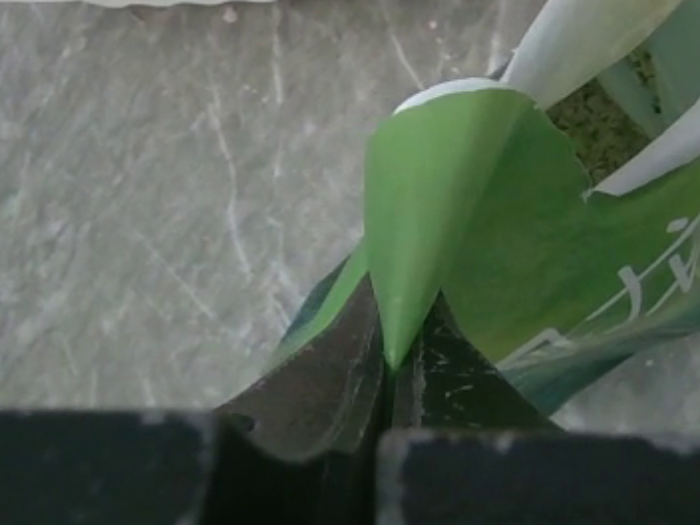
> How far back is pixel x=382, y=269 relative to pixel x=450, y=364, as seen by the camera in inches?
0.9 inches
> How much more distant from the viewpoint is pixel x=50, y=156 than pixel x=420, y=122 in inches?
16.3 inches
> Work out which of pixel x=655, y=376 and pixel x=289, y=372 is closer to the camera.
pixel x=289, y=372
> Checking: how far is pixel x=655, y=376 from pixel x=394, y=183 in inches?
11.0 inches
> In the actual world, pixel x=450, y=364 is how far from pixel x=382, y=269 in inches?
1.0 inches
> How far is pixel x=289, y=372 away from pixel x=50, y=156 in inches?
19.3 inches
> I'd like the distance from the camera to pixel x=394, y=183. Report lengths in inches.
4.9 inches
